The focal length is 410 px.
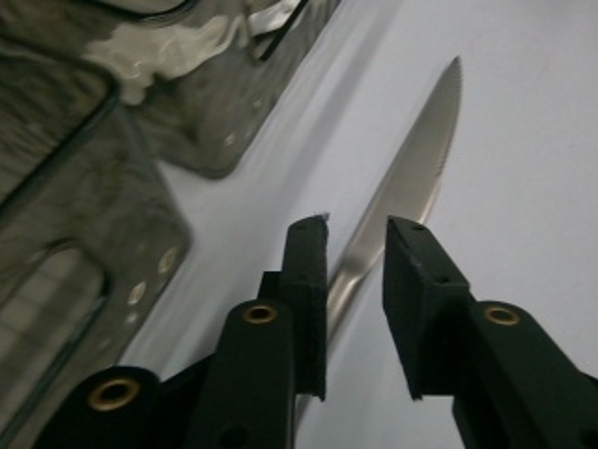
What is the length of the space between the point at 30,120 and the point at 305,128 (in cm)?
10.5

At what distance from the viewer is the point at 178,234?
0.148 m

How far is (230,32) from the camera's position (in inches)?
5.18

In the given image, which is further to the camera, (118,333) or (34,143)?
(34,143)

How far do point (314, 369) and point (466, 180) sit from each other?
0.125 meters

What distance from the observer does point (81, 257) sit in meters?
0.105

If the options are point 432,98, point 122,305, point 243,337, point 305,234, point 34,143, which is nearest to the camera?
point 243,337

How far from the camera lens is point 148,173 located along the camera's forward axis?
0.118m

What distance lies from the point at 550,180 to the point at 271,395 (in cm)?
16.6

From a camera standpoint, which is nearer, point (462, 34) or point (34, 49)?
point (34, 49)

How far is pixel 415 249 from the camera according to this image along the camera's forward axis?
83mm

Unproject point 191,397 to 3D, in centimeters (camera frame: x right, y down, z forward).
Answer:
(-1.7, 2.7, 6.3)

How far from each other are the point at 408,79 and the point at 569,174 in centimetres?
8.6

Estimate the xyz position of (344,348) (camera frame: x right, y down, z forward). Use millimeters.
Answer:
(16, 43, 141)

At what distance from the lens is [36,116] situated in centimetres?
13.9

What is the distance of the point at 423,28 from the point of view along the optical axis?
0.214 meters

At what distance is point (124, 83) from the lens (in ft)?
0.437
